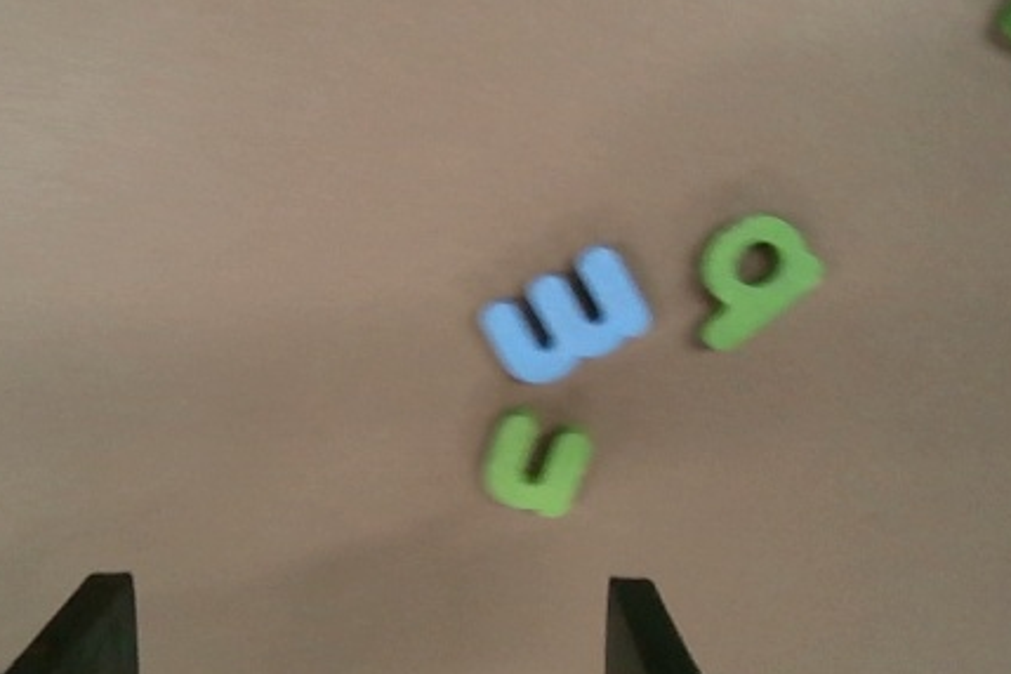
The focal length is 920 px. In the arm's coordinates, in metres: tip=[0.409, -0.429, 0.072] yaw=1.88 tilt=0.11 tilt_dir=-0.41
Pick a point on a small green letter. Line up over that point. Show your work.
Small green letter: pixel (538, 463)
Where the gripper would land: (409, 476)
Offset right in the picture: about 0.035 m
Offset up in the picture: about 0.004 m
Picture right, in the arm's axes = (cos(yaw), sin(yaw)) = (cos(1.88), sin(1.88)) = (-0.304, 0.953)
Picture up, in the arm's axes = (-sin(yaw), cos(yaw)) = (-0.953, -0.304)
Move = offset right * picture right + offset up * picture up = 0.035 * (-0.304, 0.953) + 0.004 * (-0.953, -0.304) = (-0.014, 0.032) m
New position = tip + move = (0.409, -0.429) + (-0.014, 0.032) = (0.395, -0.397) m
Length of the move = sqrt((-0.014)^2 + 0.032^2) = 0.035 m
Lined up to begin with (within 0.02 m)? 0.035 >= 0.02, so no
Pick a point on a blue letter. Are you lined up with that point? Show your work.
Blue letter: pixel (566, 314)
Where the gripper would land: (409, 476)
Offset right in the picture: about 0.041 m
Offset up in the picture: about 0.045 m
Picture right, in the arm's axes = (cos(yaw), sin(yaw)) = (cos(1.88), sin(1.88)) = (-0.304, 0.953)
Picture up, in the arm's axes = (-sin(yaw), cos(yaw)) = (-0.953, -0.304)
Move = offset right * picture right + offset up * picture up = 0.041 * (-0.304, 0.953) + 0.045 * (-0.953, -0.304) = (-0.055, 0.025) m
New position = tip + move = (0.409, -0.429) + (-0.055, 0.025) = (0.354, -0.404) m
Length of the move = sqrt((-0.055)^2 + 0.025^2) = 0.060 m
Lined up (within 0.02 m)? 0.060 >= 0.02, so no
